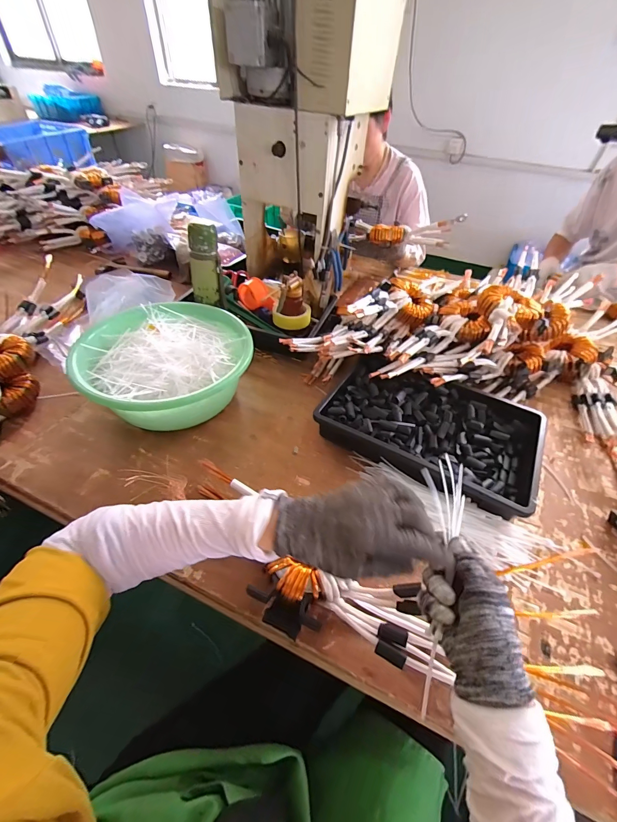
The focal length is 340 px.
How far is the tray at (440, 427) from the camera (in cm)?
65.0
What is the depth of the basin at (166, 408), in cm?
67.2
